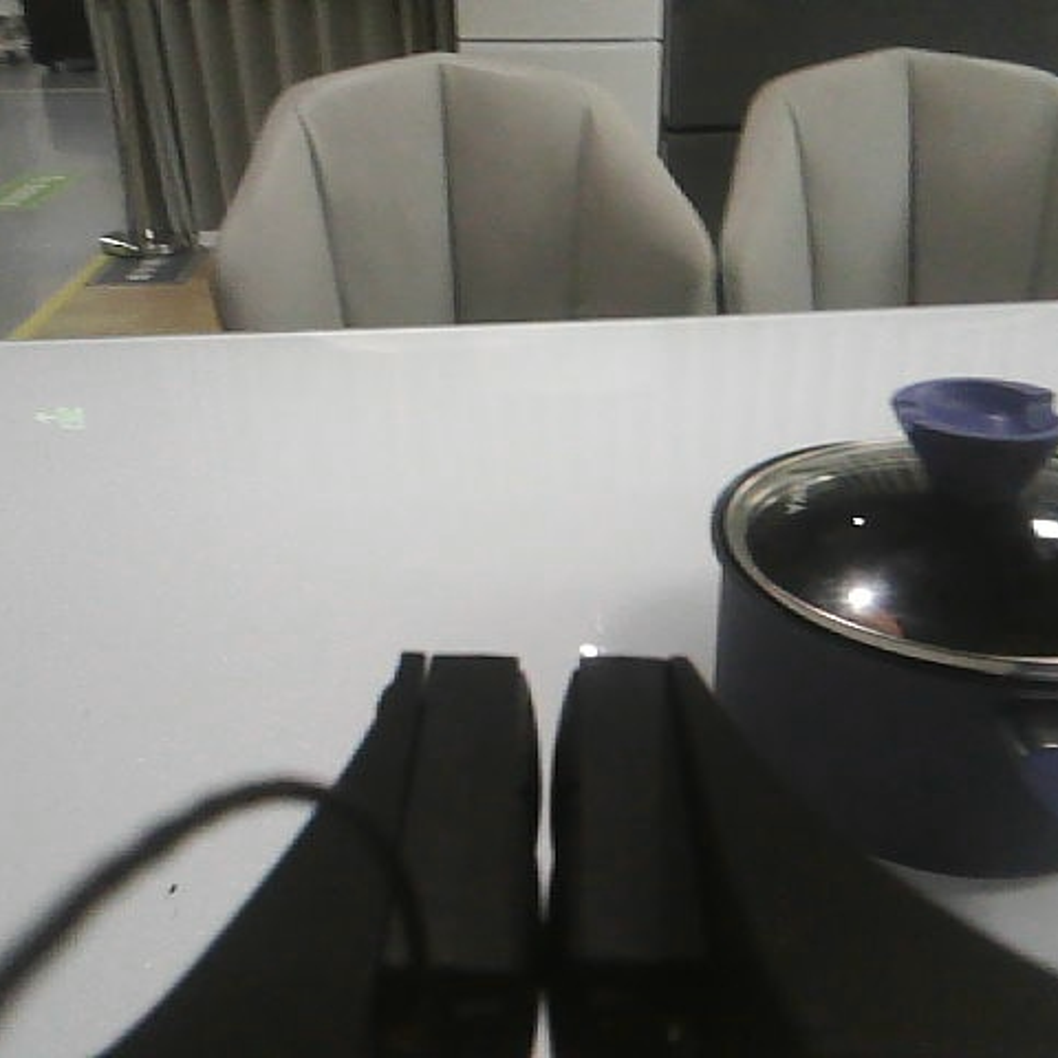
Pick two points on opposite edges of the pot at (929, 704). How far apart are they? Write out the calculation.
True span: about 16.7 cm
Opposite edges: (980, 380), (980, 876)
Span in the image = 876 - 380 = 496 px
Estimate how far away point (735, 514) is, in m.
0.401
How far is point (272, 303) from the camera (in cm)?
101.3
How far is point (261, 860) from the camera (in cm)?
36.9
